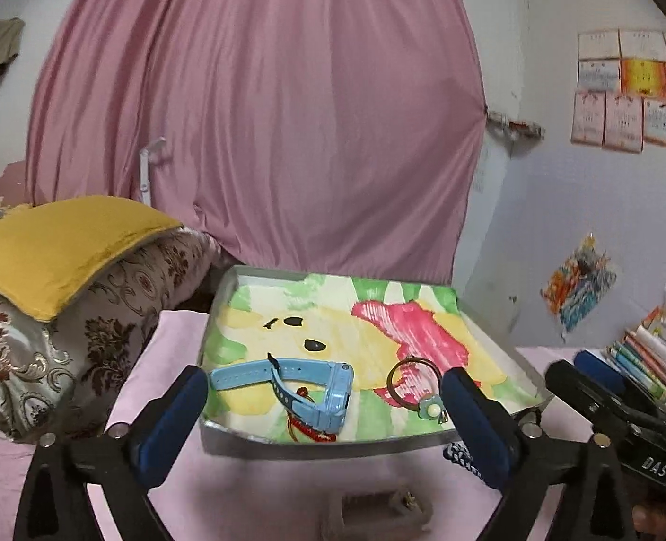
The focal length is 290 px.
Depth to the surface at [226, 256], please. 126.9 cm
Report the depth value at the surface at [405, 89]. 107.9 cm
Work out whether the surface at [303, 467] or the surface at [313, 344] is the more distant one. the surface at [313, 344]
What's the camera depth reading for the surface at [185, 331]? 26.0 cm
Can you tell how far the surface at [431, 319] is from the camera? 39.8 cm
